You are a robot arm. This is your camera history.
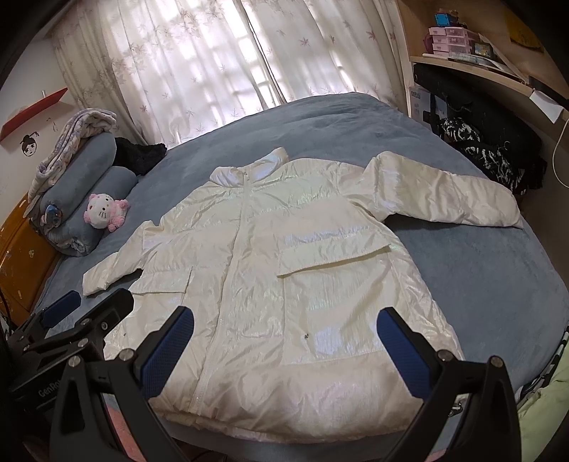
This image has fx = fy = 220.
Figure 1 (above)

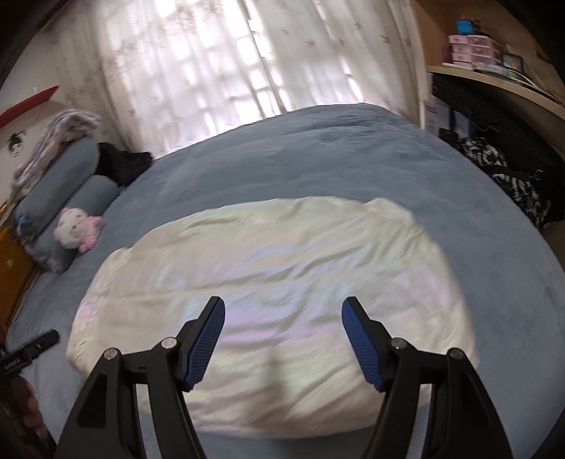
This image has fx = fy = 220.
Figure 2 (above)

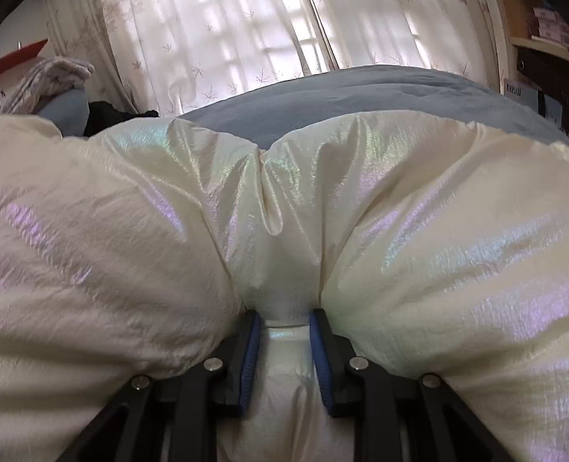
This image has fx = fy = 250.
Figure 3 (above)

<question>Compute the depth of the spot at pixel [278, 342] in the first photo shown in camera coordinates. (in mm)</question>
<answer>Roughly 243 mm.</answer>
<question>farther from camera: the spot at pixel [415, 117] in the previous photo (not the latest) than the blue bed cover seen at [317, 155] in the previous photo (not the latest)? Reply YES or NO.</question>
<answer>YES</answer>
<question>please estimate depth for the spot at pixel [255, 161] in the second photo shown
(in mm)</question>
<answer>It's 601 mm away.</answer>
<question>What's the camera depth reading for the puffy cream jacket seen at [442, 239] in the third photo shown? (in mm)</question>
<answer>About 85 mm.</answer>
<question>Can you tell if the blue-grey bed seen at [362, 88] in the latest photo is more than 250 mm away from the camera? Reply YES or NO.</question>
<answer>YES</answer>
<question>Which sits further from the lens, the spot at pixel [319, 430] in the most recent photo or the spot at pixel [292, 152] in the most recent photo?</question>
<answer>I'd go with the spot at pixel [292, 152] in the most recent photo.</answer>
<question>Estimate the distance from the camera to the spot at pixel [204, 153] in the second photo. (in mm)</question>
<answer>Looks like 846 mm.</answer>
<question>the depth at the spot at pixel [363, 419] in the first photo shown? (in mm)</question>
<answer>About 139 mm.</answer>
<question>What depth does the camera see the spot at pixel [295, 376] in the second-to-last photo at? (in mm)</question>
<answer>170 mm.</answer>
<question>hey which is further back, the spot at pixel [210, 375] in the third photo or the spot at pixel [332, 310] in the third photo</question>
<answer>Looks like the spot at pixel [332, 310] in the third photo.</answer>
